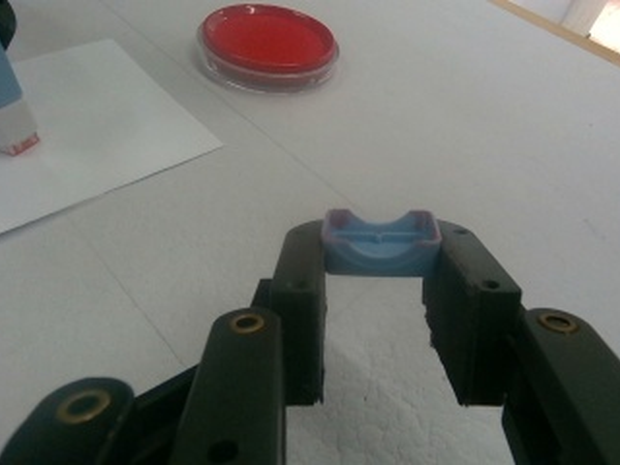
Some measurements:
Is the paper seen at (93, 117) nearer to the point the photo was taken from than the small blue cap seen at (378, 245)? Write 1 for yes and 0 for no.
0
